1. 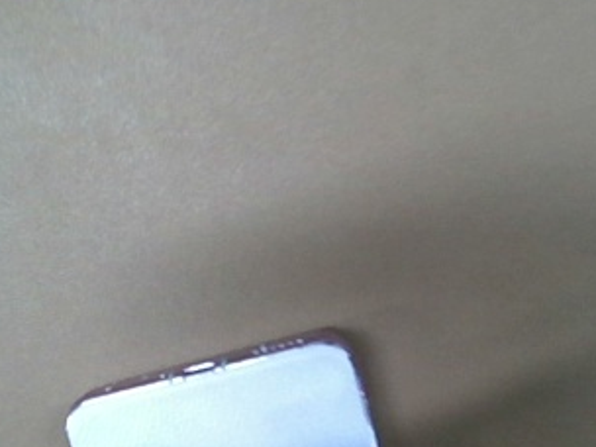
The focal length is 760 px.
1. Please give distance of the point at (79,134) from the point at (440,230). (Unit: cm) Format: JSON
{"result_cm": 10}
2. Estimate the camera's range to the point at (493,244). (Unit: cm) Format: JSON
{"result_cm": 20}
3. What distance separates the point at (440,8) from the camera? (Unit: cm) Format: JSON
{"result_cm": 19}
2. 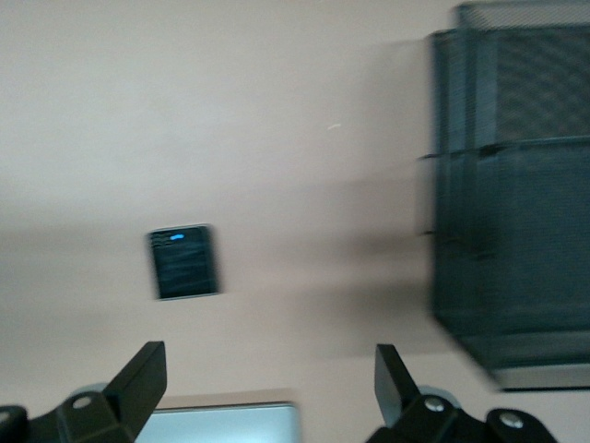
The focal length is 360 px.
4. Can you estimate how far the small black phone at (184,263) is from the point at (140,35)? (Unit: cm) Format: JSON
{"result_cm": 26}
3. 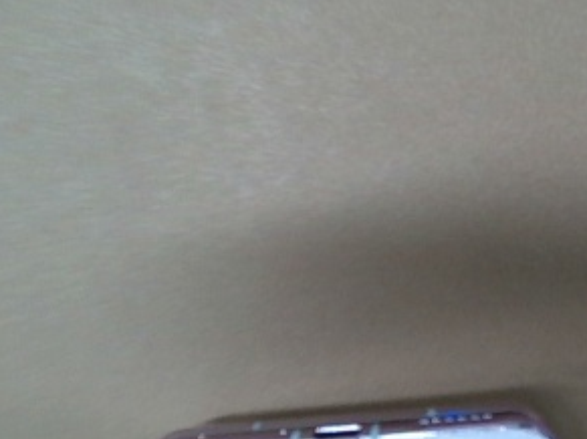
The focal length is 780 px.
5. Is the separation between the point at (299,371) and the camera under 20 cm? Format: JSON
{"result": true}
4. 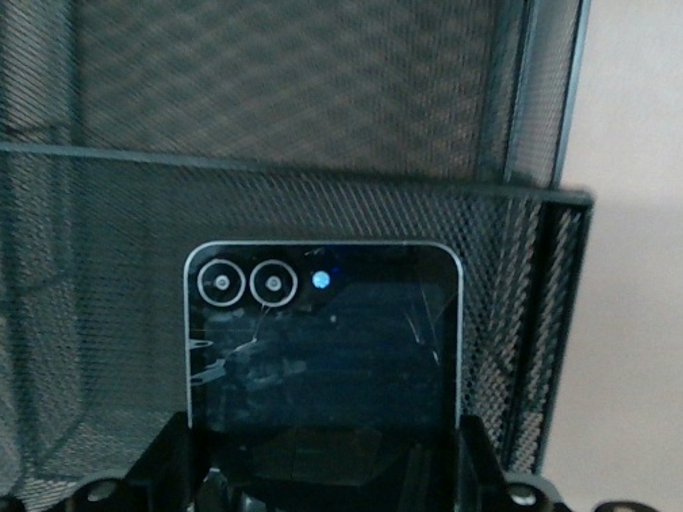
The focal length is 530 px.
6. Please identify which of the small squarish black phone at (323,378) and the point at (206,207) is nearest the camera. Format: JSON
{"result": "small squarish black phone at (323,378)"}
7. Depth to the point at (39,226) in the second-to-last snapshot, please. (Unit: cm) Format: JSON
{"result_cm": 16}
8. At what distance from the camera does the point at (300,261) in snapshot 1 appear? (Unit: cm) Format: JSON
{"result_cm": 20}
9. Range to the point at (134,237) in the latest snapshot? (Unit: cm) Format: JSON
{"result_cm": 32}
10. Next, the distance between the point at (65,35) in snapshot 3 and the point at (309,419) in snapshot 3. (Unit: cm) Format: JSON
{"result_cm": 9}
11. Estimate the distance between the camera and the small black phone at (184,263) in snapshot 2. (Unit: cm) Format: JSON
{"result_cm": 42}
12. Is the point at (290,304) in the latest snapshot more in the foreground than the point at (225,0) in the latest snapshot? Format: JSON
{"result": true}
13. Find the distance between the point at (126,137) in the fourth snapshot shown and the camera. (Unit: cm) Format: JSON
{"result_cm": 31}
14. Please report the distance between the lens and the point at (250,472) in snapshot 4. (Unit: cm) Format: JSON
{"result_cm": 15}
